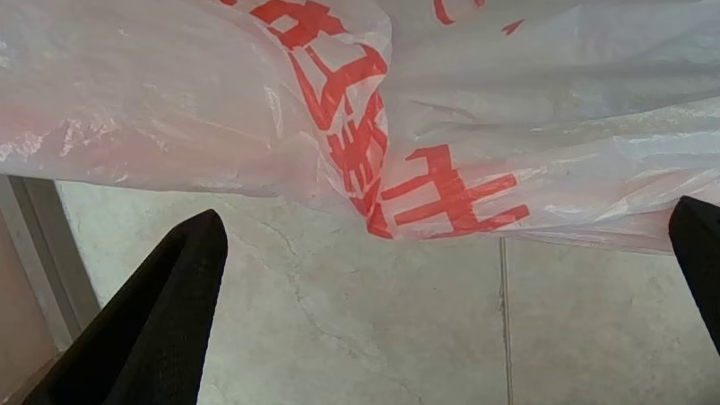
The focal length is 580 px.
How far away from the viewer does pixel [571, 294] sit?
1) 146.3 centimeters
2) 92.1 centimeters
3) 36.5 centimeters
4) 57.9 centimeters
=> 3) 36.5 centimeters
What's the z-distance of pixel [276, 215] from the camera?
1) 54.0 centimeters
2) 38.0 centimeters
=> 2) 38.0 centimeters
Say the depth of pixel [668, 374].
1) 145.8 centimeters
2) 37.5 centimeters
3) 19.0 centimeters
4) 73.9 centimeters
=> 2) 37.5 centimeters
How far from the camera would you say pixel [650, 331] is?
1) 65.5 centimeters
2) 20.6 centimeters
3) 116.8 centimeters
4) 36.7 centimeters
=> 4) 36.7 centimeters
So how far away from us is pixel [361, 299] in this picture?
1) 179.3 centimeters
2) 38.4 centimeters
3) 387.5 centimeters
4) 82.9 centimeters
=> 2) 38.4 centimeters
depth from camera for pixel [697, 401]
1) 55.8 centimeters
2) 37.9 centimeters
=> 2) 37.9 centimeters
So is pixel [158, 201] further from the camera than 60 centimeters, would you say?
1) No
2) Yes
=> 1) No
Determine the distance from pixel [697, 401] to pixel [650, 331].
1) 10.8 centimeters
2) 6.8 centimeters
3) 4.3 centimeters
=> 2) 6.8 centimeters
